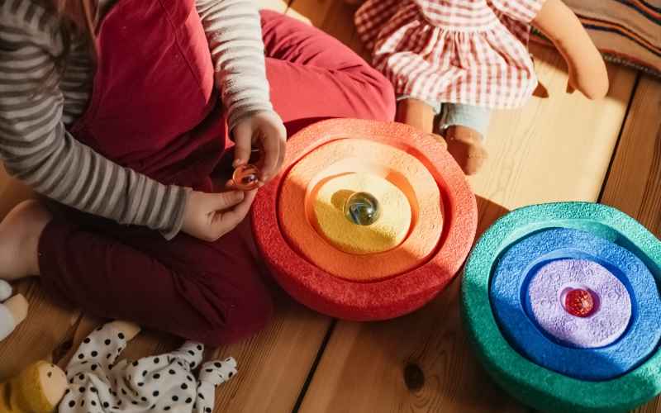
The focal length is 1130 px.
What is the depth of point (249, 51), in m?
1.378
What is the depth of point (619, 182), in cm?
154.2
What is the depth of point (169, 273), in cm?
136.5
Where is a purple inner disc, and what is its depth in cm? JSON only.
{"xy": [574, 325], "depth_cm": 131.7}
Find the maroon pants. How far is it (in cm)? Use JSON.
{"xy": [232, 259], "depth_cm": 139.5}
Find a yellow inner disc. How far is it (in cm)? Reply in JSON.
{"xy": [355, 232], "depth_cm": 136.6}
